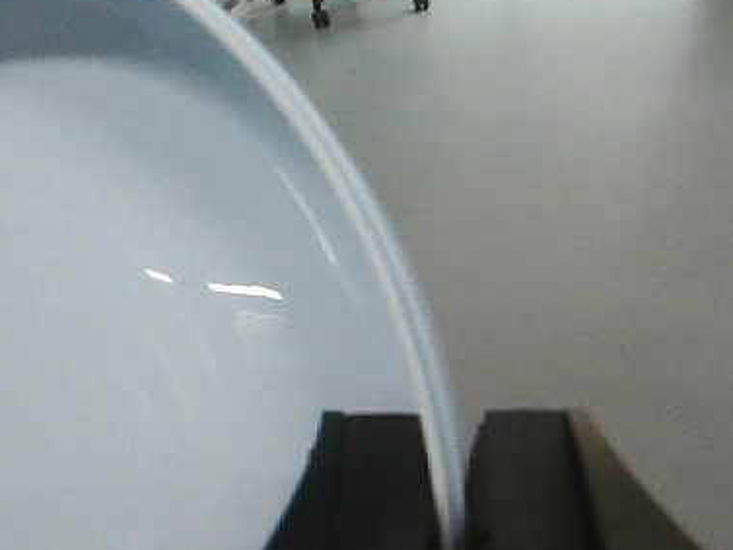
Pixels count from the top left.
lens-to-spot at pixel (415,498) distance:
10 cm
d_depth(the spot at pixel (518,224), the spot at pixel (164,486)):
189 cm
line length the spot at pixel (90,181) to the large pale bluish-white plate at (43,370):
3 cm
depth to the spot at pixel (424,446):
11 cm
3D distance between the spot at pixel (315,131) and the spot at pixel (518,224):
195 cm
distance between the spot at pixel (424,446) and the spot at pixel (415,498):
1 cm
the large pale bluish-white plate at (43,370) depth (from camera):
16 cm
